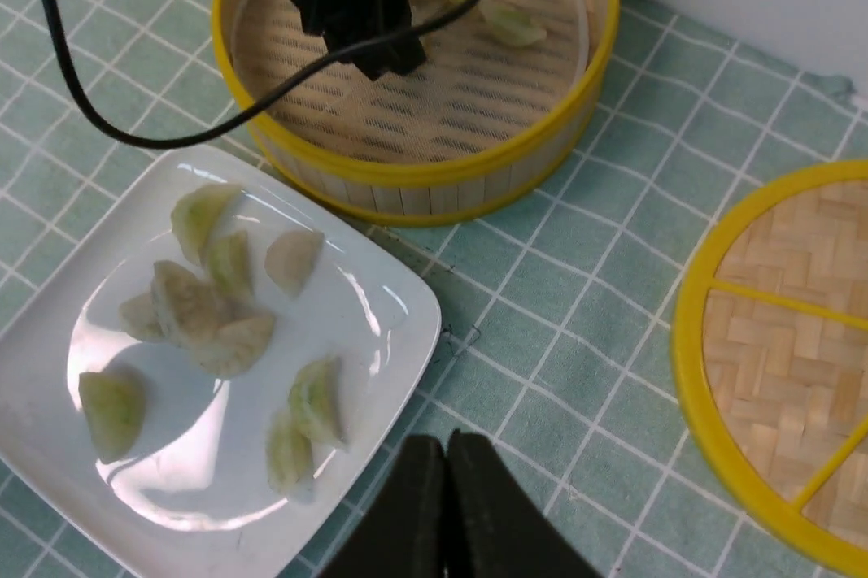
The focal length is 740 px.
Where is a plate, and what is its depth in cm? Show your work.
Position in the image: (387, 318)
Edge pixels: (80, 532), (334, 216)
Span in pixels = √((334 - 80)² + (532 - 216)²) = 405 px
True span ≈ 24.5 cm
Distance from the camera = focal length · true span / span in pixels = 740 · 24.5 / 405 = 44.8 cm
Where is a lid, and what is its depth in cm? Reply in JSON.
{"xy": [817, 334], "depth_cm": 42.6}
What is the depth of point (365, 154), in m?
0.482
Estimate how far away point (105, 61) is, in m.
0.567
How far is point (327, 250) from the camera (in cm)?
48.4
